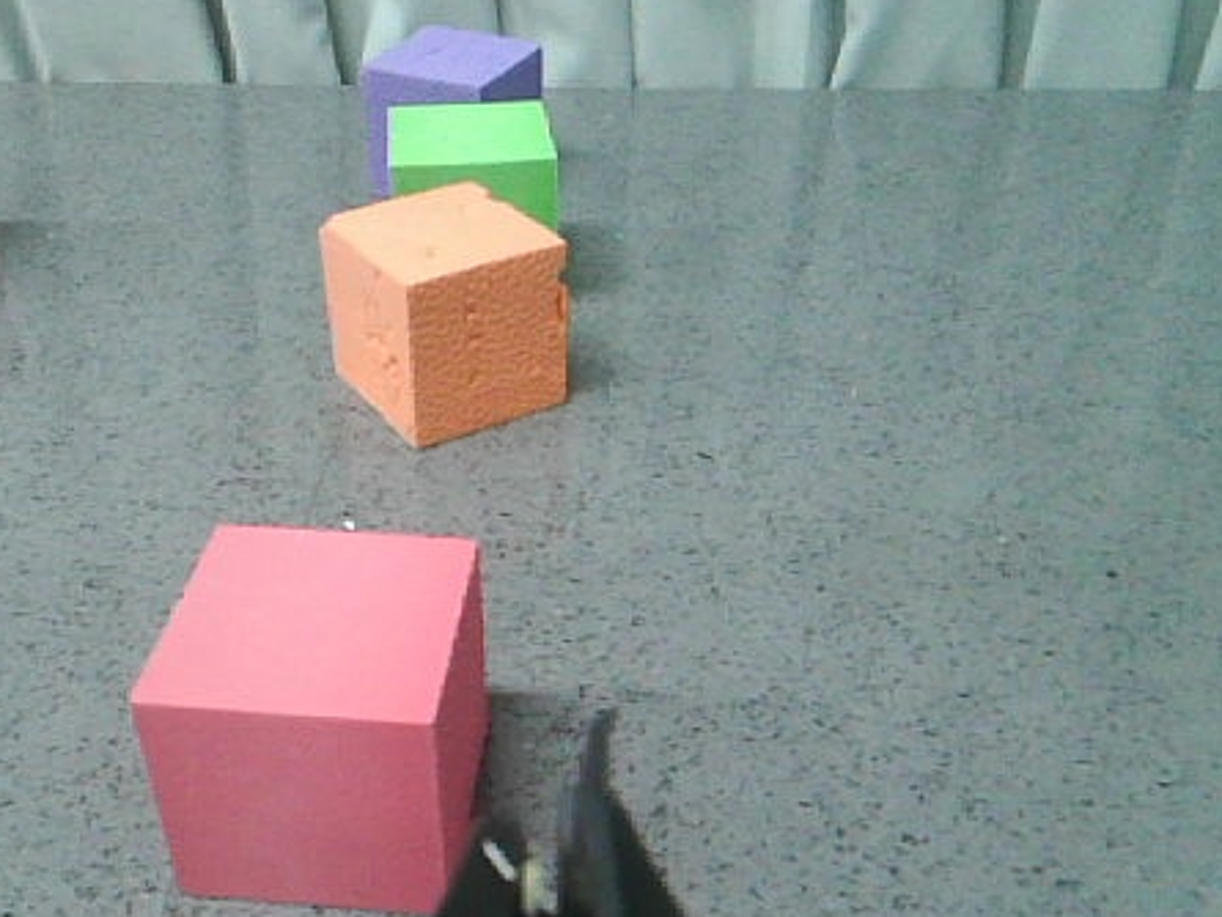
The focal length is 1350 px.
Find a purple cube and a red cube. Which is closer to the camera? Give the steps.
Purple cube: at (446, 64), depth: about 57.9 cm
Red cube: at (311, 682), depth: about 27.1 cm
Comparison: 27.1 < 57.9
Closer to the camera: red cube
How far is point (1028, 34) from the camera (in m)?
0.698
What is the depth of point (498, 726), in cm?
34.5
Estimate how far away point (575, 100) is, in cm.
71.4
